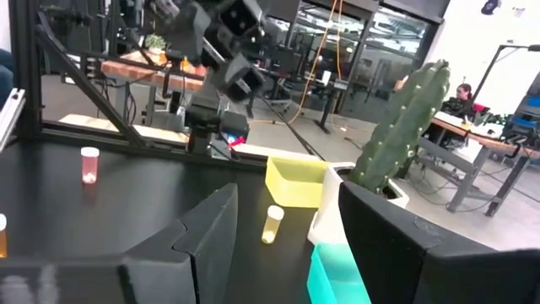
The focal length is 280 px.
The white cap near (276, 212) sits 35.4 cm from the gripper's fingertips.
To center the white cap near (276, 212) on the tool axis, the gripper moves 0.2 cm right and 19.9 cm down.
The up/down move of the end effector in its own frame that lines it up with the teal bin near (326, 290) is 22.2 cm down.
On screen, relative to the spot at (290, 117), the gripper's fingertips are lower.
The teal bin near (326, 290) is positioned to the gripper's right.
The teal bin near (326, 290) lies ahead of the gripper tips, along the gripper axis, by 15.6 cm.
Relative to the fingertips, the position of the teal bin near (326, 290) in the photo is lower.
